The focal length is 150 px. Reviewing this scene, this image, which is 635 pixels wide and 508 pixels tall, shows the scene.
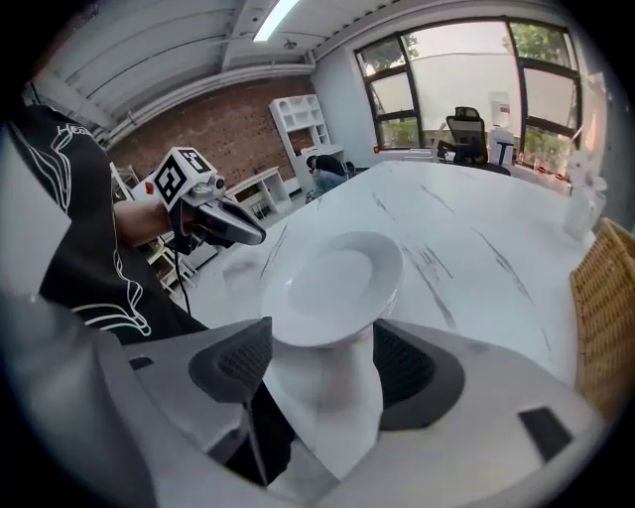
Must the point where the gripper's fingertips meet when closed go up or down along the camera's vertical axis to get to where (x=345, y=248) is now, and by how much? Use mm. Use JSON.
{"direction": "up", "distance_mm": 53}

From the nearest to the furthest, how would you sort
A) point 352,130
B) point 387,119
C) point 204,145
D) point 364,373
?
point 364,373 < point 204,145 < point 387,119 < point 352,130

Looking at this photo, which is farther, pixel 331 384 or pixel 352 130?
pixel 352 130

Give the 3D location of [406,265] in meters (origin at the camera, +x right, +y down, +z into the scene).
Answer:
(0.106, 0.021, 0.171)

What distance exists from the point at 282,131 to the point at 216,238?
317.4 centimetres

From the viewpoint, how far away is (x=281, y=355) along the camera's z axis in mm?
133

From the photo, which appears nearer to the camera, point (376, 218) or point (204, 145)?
point (376, 218)

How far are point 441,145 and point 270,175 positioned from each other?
2.570 metres

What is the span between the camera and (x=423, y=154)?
205.2 cm

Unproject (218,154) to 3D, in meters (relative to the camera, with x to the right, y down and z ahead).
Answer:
(-1.809, -1.665, 2.084)

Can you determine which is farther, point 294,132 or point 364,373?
point 294,132

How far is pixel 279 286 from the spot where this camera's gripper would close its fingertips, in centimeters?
10.0

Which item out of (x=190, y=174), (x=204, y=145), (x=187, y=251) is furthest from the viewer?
(x=204, y=145)

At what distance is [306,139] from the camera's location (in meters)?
2.863

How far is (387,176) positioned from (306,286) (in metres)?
0.430

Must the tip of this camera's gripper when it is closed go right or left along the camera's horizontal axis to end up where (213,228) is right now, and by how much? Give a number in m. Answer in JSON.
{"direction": "left", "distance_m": 0.151}

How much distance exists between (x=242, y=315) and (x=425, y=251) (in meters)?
0.265

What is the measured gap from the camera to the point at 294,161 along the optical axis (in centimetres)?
282.9

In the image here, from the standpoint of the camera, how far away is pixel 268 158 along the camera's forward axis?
2.635m

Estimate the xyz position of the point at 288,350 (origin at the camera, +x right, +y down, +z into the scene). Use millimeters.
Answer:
(-34, 107, 136)

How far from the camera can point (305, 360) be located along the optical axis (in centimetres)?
12.4

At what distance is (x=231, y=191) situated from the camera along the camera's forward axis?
2069 millimetres

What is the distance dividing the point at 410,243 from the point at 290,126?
10.813ft

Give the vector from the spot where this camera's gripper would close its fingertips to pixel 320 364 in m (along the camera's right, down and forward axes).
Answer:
(0.007, 0.055, 0.012)

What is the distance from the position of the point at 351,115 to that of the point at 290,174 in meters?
1.834

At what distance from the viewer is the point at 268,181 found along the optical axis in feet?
8.410

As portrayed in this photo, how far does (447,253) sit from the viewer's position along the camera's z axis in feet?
0.531
